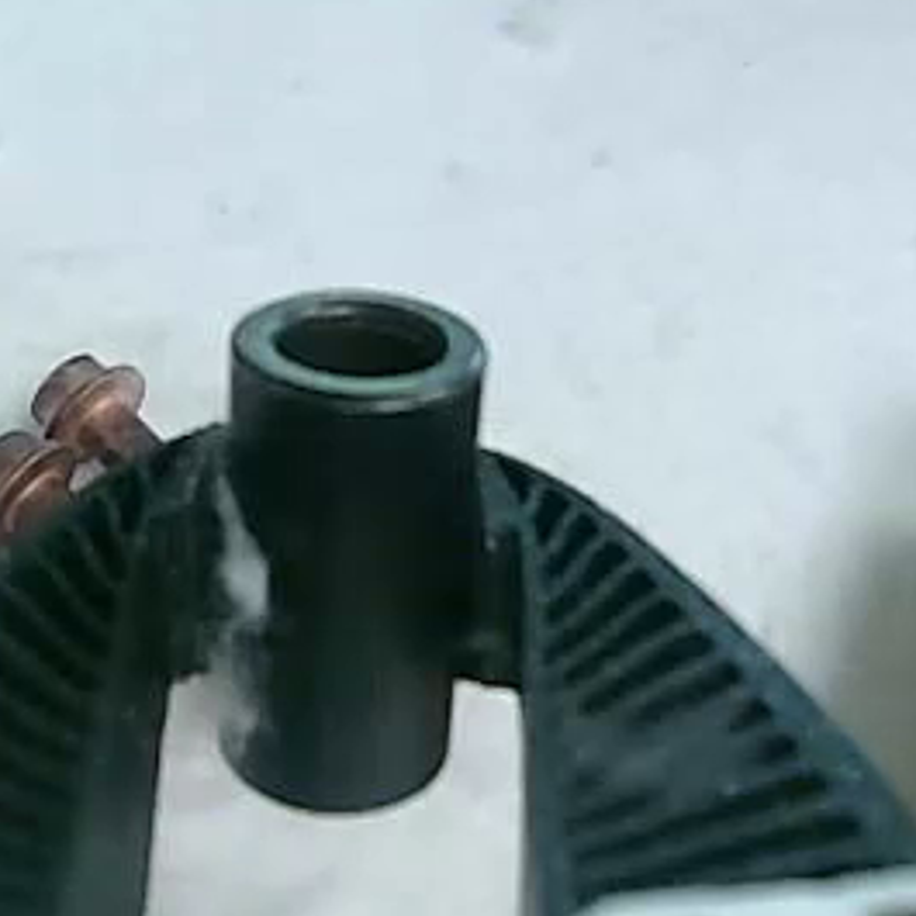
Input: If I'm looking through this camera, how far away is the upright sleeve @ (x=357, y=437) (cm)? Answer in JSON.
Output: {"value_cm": 11.9}
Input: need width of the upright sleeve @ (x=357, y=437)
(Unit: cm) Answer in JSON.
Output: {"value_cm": 2.1}
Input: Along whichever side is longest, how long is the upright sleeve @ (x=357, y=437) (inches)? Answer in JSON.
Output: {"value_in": 1.7}
